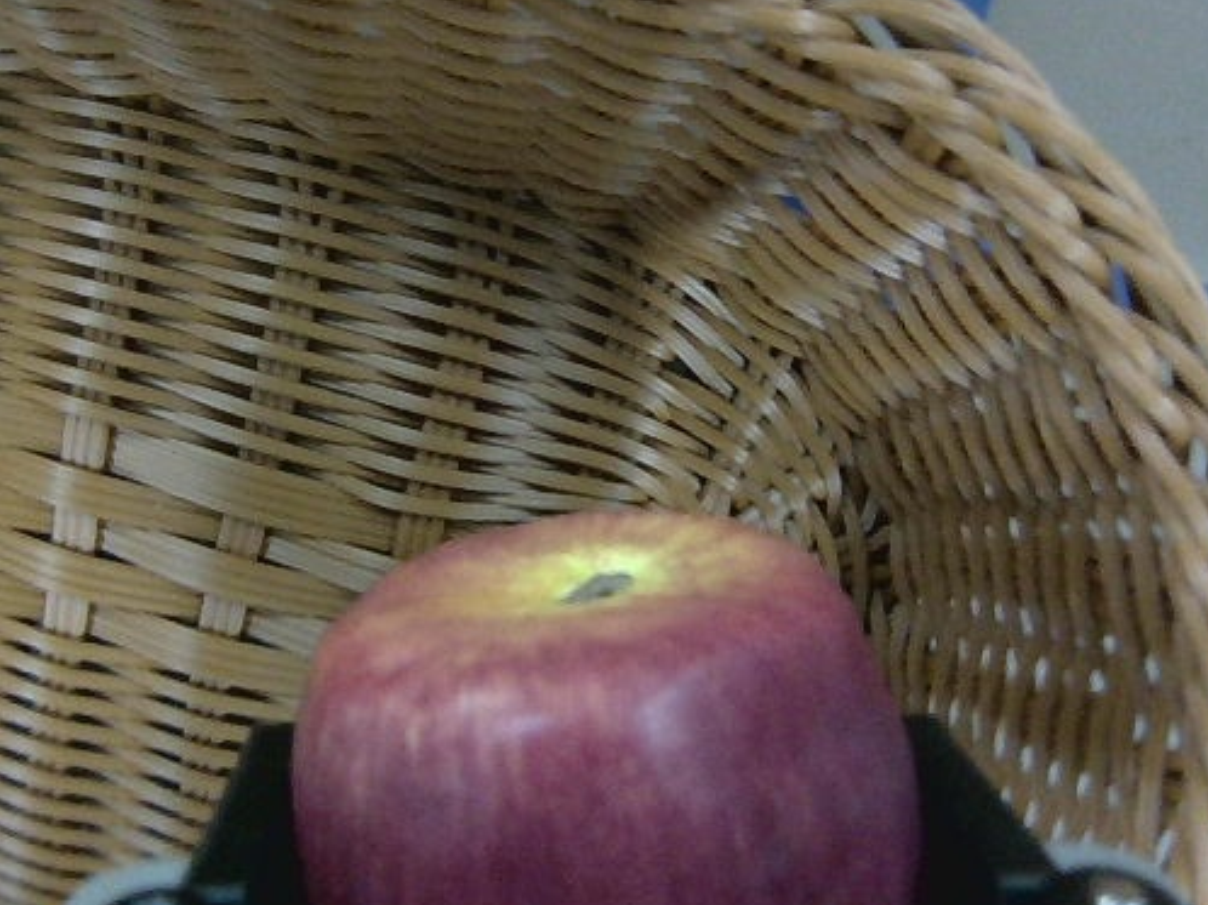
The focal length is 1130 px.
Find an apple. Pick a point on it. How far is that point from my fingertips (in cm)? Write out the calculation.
Where the fingertips would meet: at (589, 765), depth ≈ 16.0 cm
Apple: at (585, 724), depth ≈ 11.5 cm
Forward = object depth - fingertip depth = 11.5 - 16.0 = -4.5 cm
Right of the fingertips ≈ -0.4 cm
Down from the fingertips ≈ -2.1 cm
Distance = sqrt(forward^2 + right^2 + down^2) = sqrt((-4.5)^2 + (-0.4)^2 + (-2.1)^2) = 5.0 cm
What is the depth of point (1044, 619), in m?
0.178
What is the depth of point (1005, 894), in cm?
11.2
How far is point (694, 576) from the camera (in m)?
0.135
